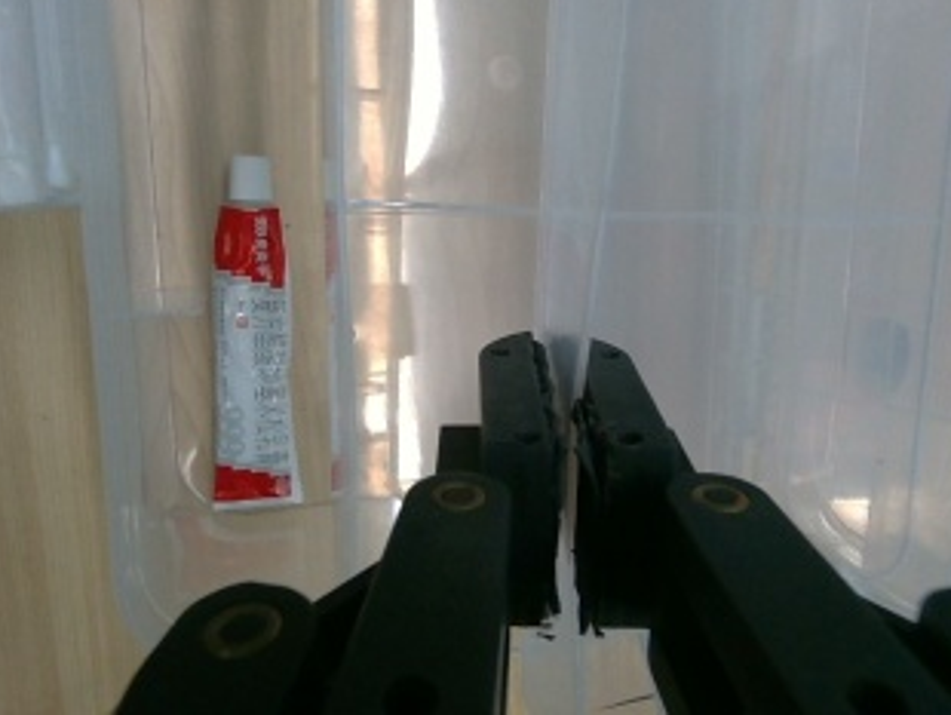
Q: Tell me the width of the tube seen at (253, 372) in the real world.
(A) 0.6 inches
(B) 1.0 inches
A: B
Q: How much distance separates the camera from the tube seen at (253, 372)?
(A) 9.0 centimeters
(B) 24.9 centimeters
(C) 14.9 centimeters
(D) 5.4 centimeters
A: B
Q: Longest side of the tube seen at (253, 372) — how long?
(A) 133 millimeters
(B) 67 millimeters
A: A
